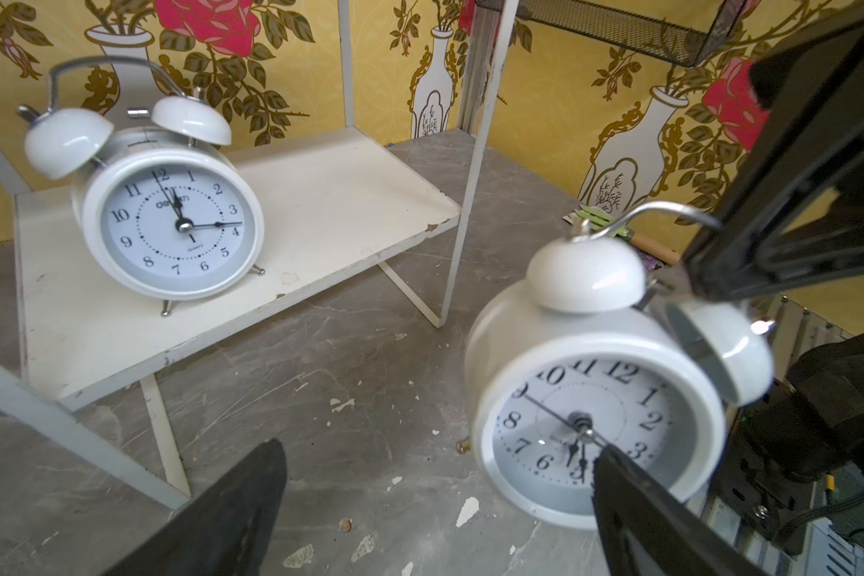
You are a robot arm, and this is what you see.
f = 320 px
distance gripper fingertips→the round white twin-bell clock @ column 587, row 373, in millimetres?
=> 57
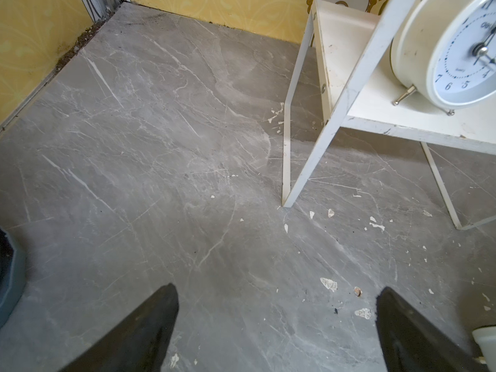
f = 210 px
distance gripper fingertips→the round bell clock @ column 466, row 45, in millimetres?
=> 195
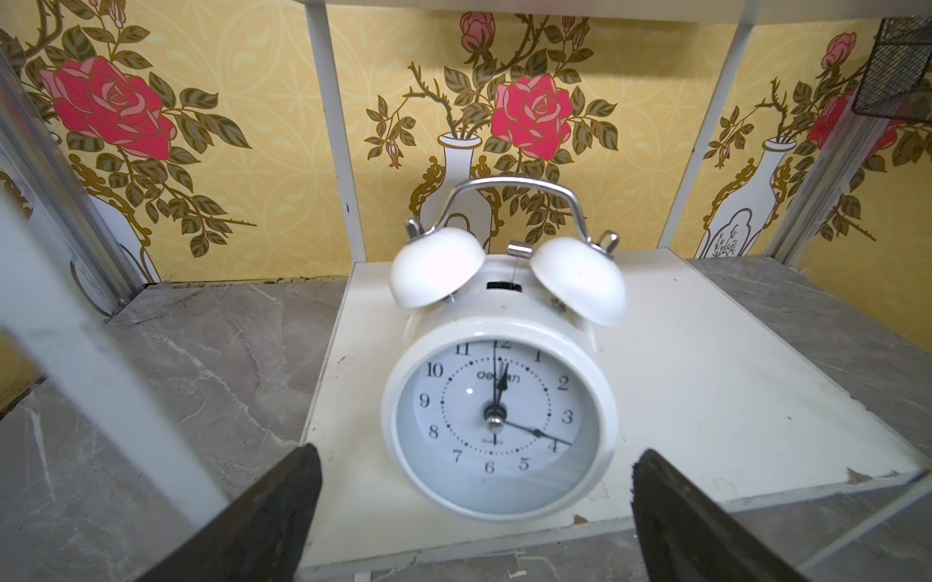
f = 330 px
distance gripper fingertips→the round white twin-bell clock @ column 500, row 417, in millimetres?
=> 27
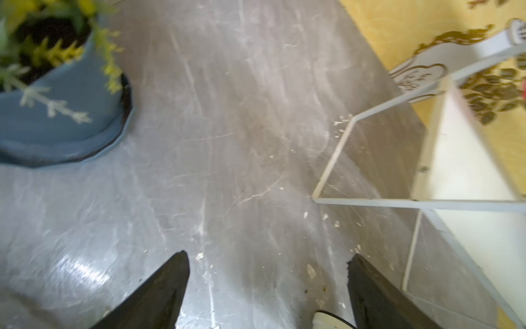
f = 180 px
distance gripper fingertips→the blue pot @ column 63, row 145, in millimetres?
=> 229
